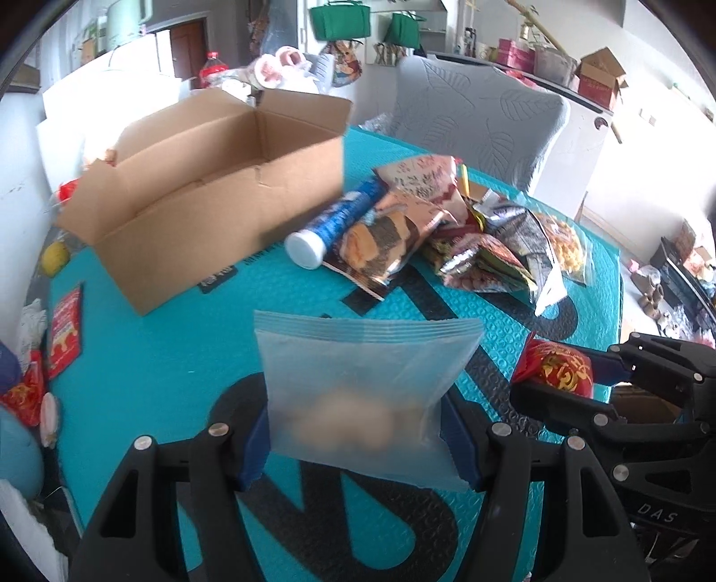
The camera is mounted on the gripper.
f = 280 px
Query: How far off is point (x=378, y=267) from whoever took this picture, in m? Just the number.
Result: 0.199
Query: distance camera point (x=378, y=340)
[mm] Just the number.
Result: 103
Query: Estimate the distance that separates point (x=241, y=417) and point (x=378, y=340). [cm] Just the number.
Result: 5.8
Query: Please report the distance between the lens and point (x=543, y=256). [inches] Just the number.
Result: 7.4
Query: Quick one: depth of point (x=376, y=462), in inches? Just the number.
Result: 3.7
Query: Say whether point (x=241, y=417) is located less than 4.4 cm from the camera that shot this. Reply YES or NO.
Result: NO.
